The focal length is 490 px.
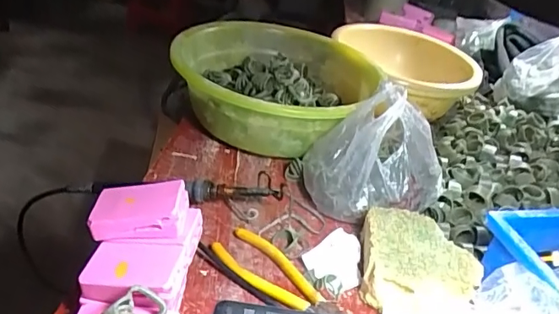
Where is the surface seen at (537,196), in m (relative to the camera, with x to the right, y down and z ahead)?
(0.302, 0.046, 0.572)

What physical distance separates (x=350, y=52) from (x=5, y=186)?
1.338m

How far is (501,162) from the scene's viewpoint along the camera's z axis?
2.065 feet

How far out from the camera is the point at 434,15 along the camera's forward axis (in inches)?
51.59

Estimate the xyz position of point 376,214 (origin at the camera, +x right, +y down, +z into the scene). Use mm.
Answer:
(95, 57, 481)

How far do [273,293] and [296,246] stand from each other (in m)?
0.068

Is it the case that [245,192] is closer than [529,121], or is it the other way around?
[245,192]

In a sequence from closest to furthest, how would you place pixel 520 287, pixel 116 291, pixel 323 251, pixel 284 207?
pixel 116 291 < pixel 520 287 < pixel 323 251 < pixel 284 207

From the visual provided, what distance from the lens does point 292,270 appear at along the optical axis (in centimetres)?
44.1

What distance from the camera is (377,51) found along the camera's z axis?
0.825 metres

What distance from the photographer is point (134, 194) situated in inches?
15.56

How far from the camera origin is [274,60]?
0.598 m

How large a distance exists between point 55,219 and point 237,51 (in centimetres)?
101.6

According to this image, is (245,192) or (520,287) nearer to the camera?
(520,287)

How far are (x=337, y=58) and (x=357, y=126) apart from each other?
0.713 ft

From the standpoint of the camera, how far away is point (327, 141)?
538 mm

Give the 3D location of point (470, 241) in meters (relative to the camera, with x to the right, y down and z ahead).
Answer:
(0.200, 0.089, 0.512)

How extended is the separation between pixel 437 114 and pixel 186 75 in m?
0.426

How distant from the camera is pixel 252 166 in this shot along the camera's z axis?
1.895ft

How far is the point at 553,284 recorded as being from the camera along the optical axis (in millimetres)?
378

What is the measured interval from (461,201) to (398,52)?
1.165 feet

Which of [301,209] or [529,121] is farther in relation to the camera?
[529,121]

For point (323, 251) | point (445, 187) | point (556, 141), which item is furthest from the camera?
point (556, 141)
